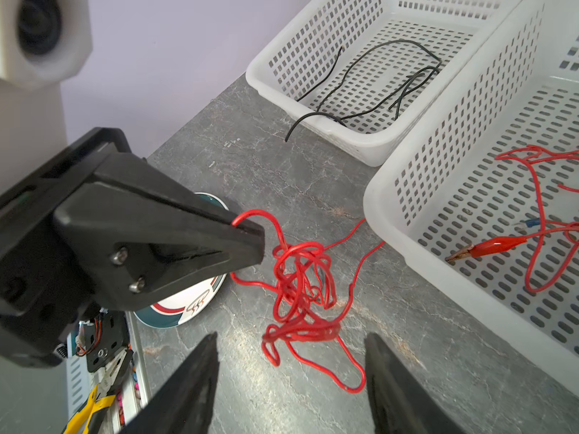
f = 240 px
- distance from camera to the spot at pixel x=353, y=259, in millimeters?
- 307 millimeters
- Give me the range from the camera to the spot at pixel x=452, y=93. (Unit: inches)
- 9.0 inches
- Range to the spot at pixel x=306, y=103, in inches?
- 17.1 inches
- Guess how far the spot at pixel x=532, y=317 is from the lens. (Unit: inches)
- 8.8 inches
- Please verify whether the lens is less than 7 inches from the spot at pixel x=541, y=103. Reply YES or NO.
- NO
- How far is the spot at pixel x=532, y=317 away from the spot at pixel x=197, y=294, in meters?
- 0.380 meters
